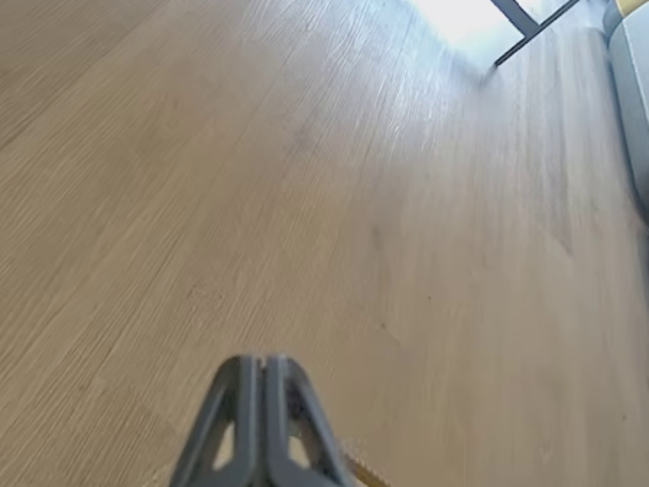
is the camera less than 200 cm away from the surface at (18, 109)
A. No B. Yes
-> B
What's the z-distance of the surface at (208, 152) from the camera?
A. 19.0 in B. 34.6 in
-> B
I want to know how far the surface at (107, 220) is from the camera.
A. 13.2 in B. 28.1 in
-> B
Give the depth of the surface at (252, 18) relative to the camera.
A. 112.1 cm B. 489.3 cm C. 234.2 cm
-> A
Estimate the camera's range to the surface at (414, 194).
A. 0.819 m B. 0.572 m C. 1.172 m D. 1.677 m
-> C
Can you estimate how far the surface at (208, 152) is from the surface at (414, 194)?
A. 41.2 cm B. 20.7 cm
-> A
